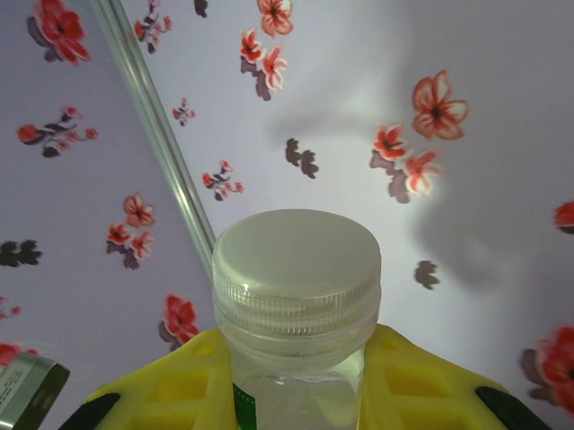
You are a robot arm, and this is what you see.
camera to the spot at pixel (129, 337) longer than camera to the white-capped bottle at (296, 269)? Return a boolean.
true

I'm trying to figure out if the spot at pixel (486, 151) or the spot at pixel (180, 279) is closer to the camera. Which?
The spot at pixel (486, 151).

Tell me if the spot at pixel (450, 238) is nearer to the camera than 20 cm. Return a boolean.
false

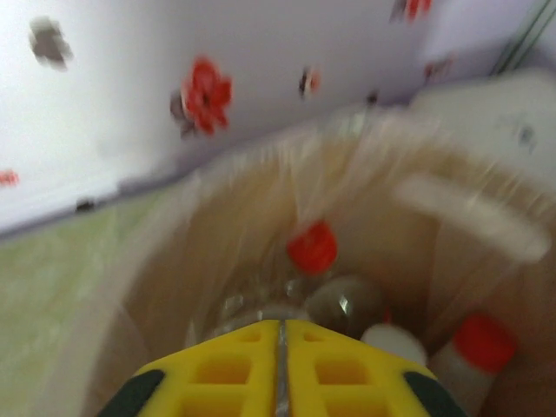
camera to the spot at pixel (91, 339) longer than camera to the spot at pixel (486, 404)? Return a boolean.
false

I'm trying to figure out if the red-capped bottle at (312, 246) or the spot at pixel (425, 62) is closer to the camera. Which?
The red-capped bottle at (312, 246).

Tell me if the spot at pixel (396, 367) is nearer to the camera than 15 cm. Return a boolean.
true

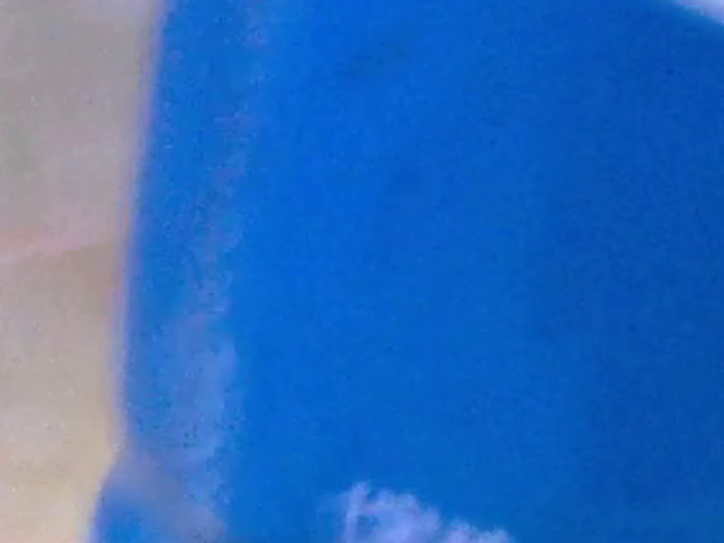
Tell me if the spot at pixel (75, 151) is nearer to the camera than 4 cm. Return a boolean.
false

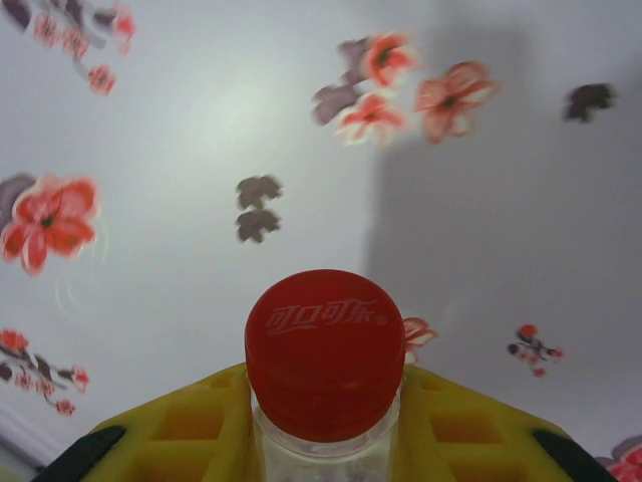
Tell me if the red cap at (324, 351) is nearer to the camera than 15 cm. Return a boolean.
true

